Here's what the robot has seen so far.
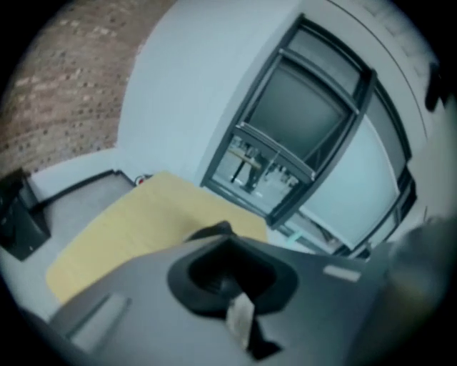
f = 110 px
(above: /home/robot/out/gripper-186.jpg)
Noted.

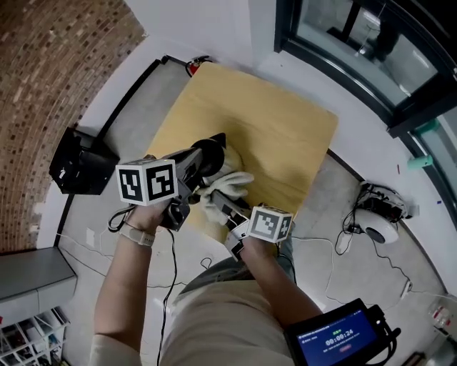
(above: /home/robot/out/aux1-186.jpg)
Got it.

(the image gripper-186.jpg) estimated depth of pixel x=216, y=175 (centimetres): 131.8
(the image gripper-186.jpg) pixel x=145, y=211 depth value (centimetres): 28.8
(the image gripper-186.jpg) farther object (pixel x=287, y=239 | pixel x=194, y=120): pixel x=287, y=239
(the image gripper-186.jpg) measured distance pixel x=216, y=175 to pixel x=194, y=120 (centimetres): 76.5
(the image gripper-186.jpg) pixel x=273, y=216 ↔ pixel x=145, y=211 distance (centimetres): 125.9
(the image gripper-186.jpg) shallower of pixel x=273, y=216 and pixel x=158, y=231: pixel x=158, y=231
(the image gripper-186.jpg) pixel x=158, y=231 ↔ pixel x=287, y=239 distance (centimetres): 128.6
